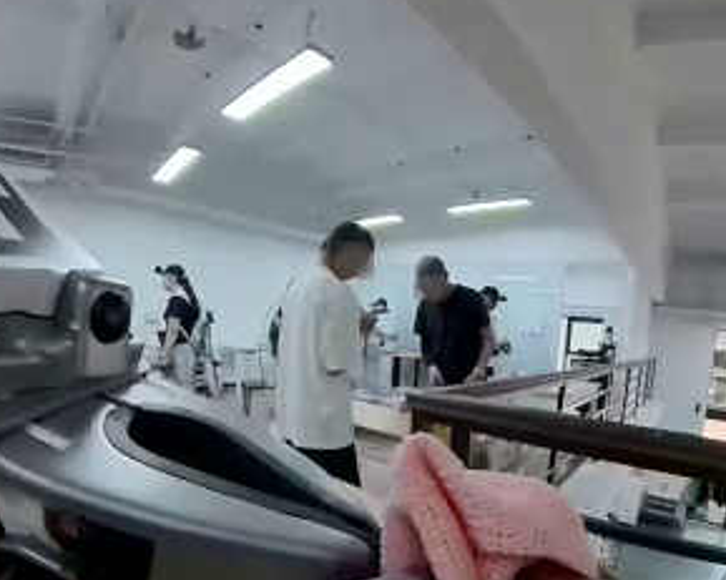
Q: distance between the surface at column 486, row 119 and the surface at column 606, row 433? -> Best guess: 4.56 m.
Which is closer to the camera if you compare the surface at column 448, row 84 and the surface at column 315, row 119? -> Closer: the surface at column 448, row 84
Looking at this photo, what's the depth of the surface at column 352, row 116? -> It's 4.89 m away.
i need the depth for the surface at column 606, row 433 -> The depth is 0.63 m.
